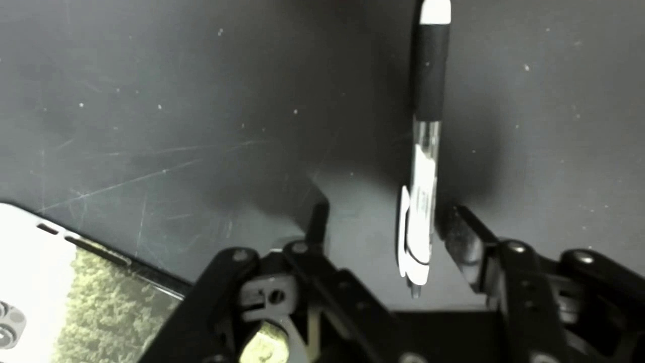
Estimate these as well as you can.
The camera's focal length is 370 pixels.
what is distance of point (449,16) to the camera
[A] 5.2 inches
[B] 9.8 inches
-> A
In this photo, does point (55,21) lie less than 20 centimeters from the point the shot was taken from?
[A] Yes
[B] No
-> A
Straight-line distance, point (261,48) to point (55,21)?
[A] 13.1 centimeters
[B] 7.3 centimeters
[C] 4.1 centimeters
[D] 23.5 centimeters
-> B
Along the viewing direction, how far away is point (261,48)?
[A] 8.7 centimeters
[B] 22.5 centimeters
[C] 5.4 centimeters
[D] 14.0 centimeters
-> D
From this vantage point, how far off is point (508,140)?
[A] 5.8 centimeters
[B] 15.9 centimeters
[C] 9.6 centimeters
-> B
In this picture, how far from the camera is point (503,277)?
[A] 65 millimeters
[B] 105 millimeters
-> B
